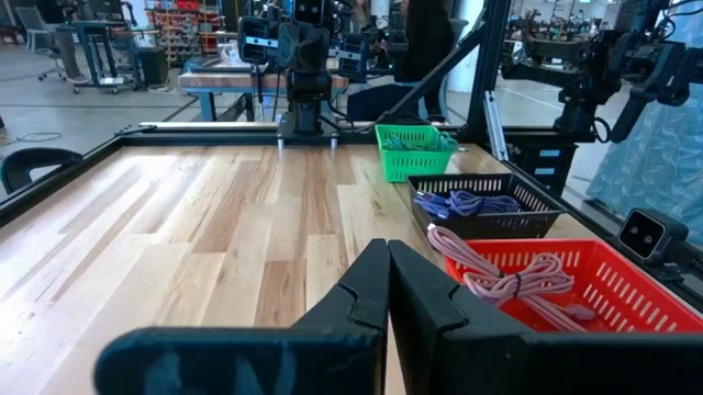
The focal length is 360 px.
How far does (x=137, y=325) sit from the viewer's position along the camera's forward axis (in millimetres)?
302

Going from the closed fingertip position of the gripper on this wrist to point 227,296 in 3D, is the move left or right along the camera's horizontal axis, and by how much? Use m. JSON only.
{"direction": "left", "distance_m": 0.129}

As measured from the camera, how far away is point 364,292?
72 millimetres

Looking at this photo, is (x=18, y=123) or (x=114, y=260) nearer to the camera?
(x=114, y=260)

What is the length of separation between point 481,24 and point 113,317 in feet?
2.533

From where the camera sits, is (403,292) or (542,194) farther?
(542,194)

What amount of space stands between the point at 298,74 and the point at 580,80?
61.5 cm

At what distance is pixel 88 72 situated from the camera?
4.161m

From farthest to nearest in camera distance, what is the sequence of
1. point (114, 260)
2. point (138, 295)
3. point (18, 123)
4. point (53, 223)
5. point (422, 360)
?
1. point (18, 123)
2. point (53, 223)
3. point (114, 260)
4. point (138, 295)
5. point (422, 360)

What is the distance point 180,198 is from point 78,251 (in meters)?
0.150

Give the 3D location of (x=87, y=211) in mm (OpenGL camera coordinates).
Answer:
(-360, -14, -475)

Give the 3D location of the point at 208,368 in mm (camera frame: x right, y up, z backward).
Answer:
(-14, -17, -35)

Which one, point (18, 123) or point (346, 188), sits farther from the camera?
point (18, 123)

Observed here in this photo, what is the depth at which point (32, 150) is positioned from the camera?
1.777 feet

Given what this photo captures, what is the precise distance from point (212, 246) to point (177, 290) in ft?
0.250

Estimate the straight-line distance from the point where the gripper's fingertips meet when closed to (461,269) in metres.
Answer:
0.215

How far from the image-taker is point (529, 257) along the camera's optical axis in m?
0.333

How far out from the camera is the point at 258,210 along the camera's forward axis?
48.8cm

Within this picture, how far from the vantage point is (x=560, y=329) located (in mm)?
287

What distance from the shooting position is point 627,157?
2.200m

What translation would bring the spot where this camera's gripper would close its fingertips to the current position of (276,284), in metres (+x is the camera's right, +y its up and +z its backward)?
(-0.087, -0.064, -0.243)

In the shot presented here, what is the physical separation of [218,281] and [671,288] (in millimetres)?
454

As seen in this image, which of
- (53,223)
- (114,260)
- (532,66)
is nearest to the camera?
(114,260)

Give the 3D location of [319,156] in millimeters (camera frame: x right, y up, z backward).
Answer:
(-67, 86, -688)

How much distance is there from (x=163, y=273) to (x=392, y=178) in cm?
35.1

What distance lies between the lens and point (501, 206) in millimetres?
433

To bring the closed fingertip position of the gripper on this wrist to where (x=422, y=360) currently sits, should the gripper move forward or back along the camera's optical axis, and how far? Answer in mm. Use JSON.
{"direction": "back", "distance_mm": 39}
